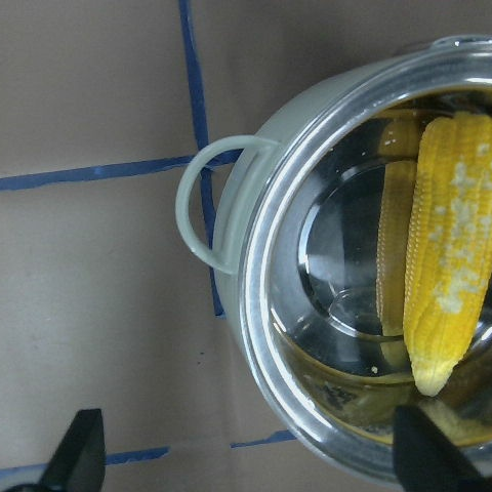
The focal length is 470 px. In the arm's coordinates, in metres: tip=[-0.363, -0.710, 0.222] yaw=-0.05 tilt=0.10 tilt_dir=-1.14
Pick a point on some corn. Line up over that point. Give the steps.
Corn: at (465, 149)
Going straight down, the gripper lands at: (210, 268)
Error right in the image ≈ 0.143 m
Error up in the image ≈ 0.089 m
Image right, in the arm's axes = (cos(yaw), sin(yaw)) = (cos(-0.05), sin(-0.05)) = (0.999, -0.050)
Image up, in the arm's axes = (-sin(yaw), cos(yaw)) = (0.050, 0.999)
Move = error right · image right + error up · image up = 0.143 · (0.999, -0.050) + 0.089 · (0.050, 0.999) = (0.147, 0.082) m
New position = tip + move = (-0.363, -0.710) + (0.147, 0.082) = (-0.216, -0.628) m
Length of the move = √(0.147² + 0.082²) = 0.168 m
Lined up already (within 0.02 m)? 0.168 ≥ 0.02, so no
